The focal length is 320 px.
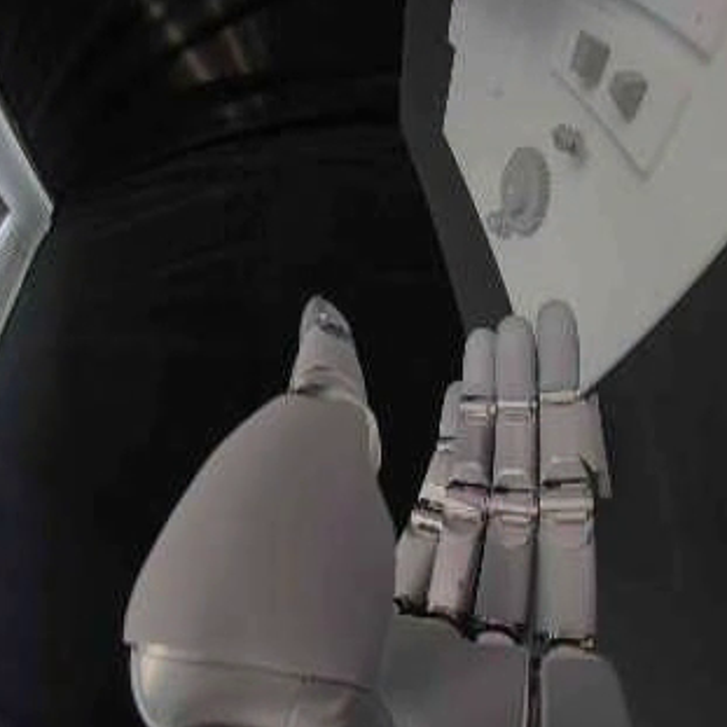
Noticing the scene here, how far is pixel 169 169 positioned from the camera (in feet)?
4.355

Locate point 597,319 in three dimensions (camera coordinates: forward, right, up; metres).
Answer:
(0.190, 0.162, 0.031)

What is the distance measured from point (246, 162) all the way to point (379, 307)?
881mm

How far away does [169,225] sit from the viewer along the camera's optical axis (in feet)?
3.738

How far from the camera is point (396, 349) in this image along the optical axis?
884 mm

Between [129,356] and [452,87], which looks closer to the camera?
[452,87]

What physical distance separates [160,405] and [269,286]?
17.12 inches

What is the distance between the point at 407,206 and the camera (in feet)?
3.713

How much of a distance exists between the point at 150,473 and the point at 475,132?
906mm

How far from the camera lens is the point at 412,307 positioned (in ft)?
3.102

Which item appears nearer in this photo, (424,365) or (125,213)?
(424,365)

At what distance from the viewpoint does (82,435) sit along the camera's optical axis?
0.760 m

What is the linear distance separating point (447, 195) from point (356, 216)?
0.727 meters

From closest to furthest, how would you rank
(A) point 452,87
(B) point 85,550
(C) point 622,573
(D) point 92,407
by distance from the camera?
(C) point 622,573 < (A) point 452,87 < (B) point 85,550 < (D) point 92,407

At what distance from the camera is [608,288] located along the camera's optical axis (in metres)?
0.176

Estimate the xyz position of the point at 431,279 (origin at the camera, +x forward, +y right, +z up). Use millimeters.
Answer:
(994, 211, 215)

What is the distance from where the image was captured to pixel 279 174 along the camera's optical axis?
1.231 metres

